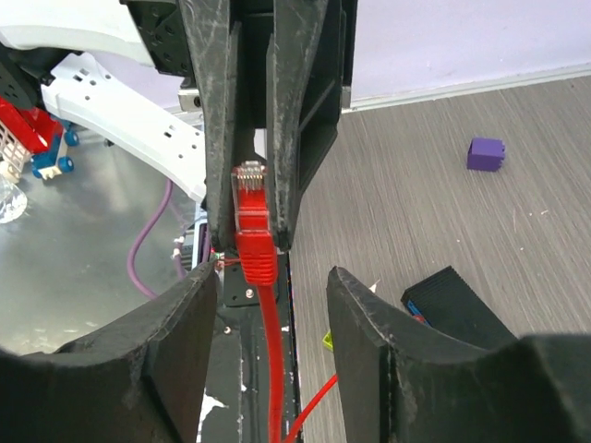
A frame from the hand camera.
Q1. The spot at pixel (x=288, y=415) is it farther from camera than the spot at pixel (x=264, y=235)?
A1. Yes.

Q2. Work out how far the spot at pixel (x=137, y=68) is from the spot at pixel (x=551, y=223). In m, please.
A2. 0.658

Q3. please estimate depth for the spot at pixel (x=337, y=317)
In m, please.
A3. 0.120

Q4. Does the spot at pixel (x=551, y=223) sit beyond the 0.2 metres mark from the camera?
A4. Yes.

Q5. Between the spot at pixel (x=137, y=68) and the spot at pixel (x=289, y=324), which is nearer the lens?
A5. spot at pixel (x=289, y=324)

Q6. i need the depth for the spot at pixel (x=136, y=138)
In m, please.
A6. 0.405

